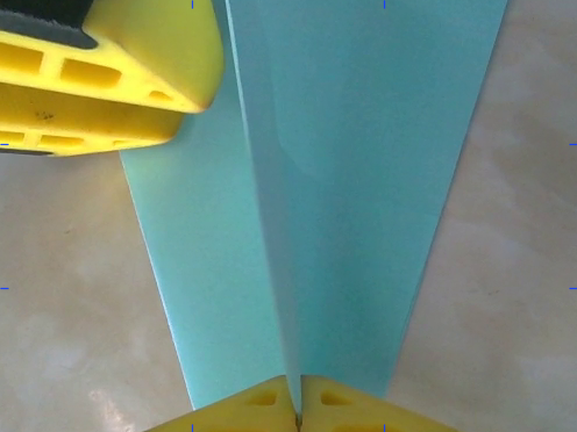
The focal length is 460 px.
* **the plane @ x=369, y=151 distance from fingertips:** 6 cm
